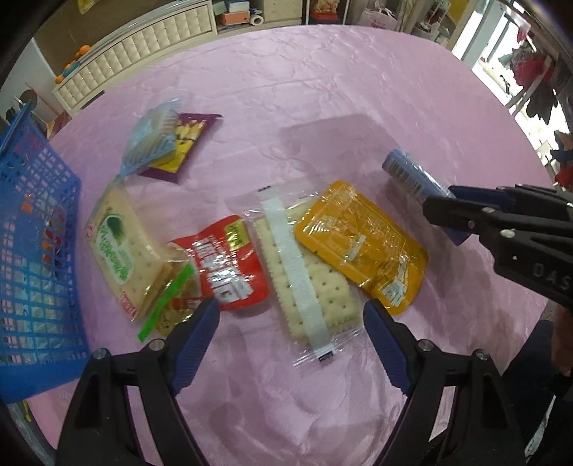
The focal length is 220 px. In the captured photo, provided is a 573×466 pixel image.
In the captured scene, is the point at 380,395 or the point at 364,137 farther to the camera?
the point at 364,137

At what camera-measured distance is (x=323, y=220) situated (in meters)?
0.133

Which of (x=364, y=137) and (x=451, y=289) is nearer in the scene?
(x=451, y=289)

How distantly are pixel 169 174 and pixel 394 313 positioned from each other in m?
0.194

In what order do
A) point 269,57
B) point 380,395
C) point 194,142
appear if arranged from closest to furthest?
point 380,395 < point 194,142 < point 269,57

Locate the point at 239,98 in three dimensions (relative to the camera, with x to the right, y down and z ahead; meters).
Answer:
(-0.050, -0.139, 0.180)

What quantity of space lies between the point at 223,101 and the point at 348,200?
0.156 metres

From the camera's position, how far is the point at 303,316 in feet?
0.385

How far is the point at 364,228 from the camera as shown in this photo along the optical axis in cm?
13.4

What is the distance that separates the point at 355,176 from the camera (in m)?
0.154

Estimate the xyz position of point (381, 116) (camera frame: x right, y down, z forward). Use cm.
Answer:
(9.0, -12.0, 17.6)

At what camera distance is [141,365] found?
5.5cm

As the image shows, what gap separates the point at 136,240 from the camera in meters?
0.121

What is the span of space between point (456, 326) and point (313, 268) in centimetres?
12.3

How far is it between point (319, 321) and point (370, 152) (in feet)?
0.443

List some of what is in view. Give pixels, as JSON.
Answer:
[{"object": "clear cracker pack", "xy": [304, 272]}]

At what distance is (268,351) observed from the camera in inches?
4.65

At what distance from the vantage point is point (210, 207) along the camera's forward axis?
14.5 cm
